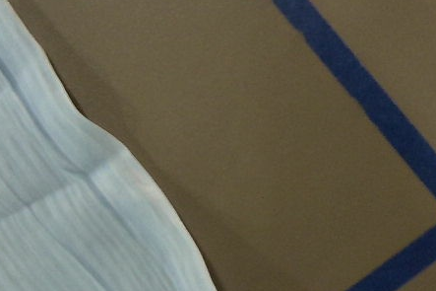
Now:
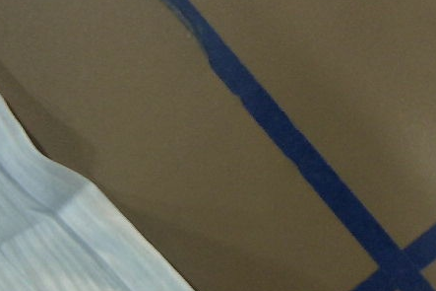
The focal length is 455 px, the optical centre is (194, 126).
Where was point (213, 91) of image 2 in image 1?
[274, 27]
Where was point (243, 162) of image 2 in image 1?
[304, 101]
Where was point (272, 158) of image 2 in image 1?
[335, 97]
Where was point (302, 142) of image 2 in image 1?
[368, 81]
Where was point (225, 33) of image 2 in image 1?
out of view
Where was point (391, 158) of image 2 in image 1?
out of view
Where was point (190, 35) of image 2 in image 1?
out of view
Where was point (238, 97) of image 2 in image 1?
[301, 32]
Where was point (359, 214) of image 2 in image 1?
[428, 157]
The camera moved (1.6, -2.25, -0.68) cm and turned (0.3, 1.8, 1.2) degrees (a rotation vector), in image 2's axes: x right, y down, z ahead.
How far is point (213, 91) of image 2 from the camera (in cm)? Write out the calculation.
Match in image 1: (274, 27)
Lens distortion: small
Without the rotation = (274, 27) rotated by (-0.3, -1.8, -1.2) degrees = (257, 28)
Shift in y = 28 - 91 = -63 px
Pixels from centre = 28 - 126 = -98 px
Depth = (focal length * move down - pixels from centre * move ahead) / shift = (455 * (-2.25) - (-98) * (-0.68)) / (-63) = (-1023.75 - 66.64) / (-63) = -1090.39 / (-63) = 17.3 cm
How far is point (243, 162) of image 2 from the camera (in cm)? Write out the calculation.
Match in image 1: (304, 101)
Lens distortion: small
Without the rotation = (304, 101) rotated by (-0.3, -1.8, -1.2) degrees = (288, 101)
Shift in y = 101 - 162 = -61 px
Pixels from centre = 101 - 126 = -25 px
Depth = (focal length * move down - pixels from centre * move ahead) / shift = (455 * (-2.25) - (-25) * (-0.68)) / (-61) = (-1023.75 - 17) / (-61) = -1040.75 / (-61) = 17.1 cm
